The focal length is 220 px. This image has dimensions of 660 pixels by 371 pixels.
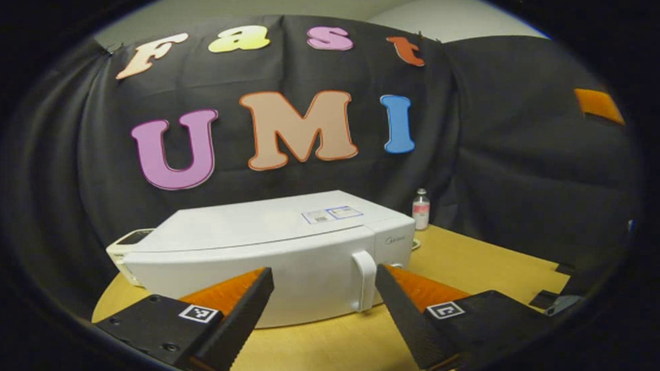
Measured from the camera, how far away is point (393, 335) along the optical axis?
0.819 ft

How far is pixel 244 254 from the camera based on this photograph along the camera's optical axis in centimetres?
22.1

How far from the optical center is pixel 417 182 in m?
0.821

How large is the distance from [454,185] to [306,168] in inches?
28.79

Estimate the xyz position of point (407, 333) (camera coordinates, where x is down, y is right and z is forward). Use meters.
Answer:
(0.083, 0.040, 0.077)

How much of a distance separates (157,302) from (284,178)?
60.8 centimetres

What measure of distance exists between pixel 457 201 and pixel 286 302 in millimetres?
962

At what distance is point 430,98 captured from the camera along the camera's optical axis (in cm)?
77.8

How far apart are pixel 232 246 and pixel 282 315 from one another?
0.483 ft

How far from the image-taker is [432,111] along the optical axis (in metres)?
0.785

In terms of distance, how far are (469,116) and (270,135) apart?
2.706 ft

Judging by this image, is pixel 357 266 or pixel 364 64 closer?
pixel 357 266

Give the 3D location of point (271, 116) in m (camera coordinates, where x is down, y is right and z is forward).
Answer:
(-0.235, -0.174, 0.594)

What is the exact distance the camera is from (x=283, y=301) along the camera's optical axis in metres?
0.253

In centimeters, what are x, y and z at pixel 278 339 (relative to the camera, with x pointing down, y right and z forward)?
(27.7, -7.7, 24.6)

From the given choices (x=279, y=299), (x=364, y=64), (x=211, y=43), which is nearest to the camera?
(x=279, y=299)

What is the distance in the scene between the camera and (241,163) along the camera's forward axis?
596 mm

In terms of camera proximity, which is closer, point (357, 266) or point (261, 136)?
point (357, 266)

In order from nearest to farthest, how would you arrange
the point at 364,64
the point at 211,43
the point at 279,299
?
the point at 279,299 → the point at 211,43 → the point at 364,64

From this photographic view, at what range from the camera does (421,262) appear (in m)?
0.505

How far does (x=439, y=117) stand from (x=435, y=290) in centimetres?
88.5

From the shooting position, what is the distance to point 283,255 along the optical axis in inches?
9.24
